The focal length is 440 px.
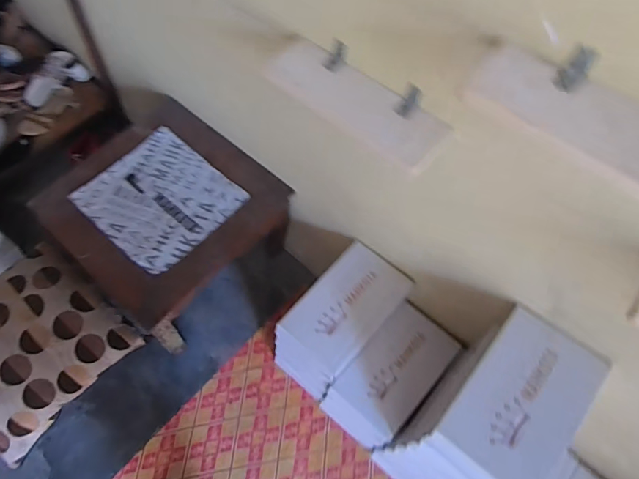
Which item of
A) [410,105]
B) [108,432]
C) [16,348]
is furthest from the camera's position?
[108,432]

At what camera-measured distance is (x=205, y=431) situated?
1192 millimetres

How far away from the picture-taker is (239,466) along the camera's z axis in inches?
46.01

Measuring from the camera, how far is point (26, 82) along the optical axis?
1.466 meters

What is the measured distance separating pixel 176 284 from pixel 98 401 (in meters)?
0.503

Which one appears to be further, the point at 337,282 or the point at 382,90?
the point at 337,282

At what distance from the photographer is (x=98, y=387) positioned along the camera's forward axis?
47.66 inches

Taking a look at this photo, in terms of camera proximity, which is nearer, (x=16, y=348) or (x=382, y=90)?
(x=382, y=90)

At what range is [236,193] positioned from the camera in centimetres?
111.6

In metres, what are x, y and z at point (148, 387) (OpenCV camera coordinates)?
(-0.499, 0.431, 1.240)

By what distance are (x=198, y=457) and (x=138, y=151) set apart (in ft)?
2.754

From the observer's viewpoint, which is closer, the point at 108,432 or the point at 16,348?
the point at 16,348

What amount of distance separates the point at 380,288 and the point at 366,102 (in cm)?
47.1

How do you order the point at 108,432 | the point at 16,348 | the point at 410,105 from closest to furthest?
the point at 410,105
the point at 16,348
the point at 108,432

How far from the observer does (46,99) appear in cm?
148.8

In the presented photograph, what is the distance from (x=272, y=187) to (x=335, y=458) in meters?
0.744

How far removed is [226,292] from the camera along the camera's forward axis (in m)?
1.374

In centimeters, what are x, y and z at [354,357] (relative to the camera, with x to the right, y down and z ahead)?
(7.3, 26.5, 101.5)

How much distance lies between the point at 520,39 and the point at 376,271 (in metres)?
0.598

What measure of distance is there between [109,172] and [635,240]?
1.080 meters

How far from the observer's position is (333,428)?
4.068 feet

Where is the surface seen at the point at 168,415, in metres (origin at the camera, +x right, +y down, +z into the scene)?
(-0.428, 0.500, 1.213)

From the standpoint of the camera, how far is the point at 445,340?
1074 mm
